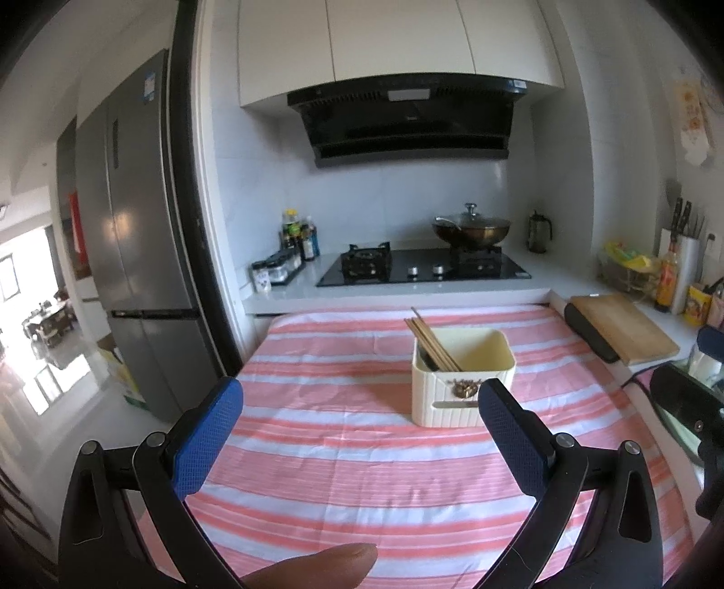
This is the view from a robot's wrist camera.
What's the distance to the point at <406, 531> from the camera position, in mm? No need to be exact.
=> 265
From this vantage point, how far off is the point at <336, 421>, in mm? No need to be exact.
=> 469
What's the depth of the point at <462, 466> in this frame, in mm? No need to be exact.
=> 345
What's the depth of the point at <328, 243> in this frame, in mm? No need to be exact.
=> 1387
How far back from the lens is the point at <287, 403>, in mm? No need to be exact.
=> 520
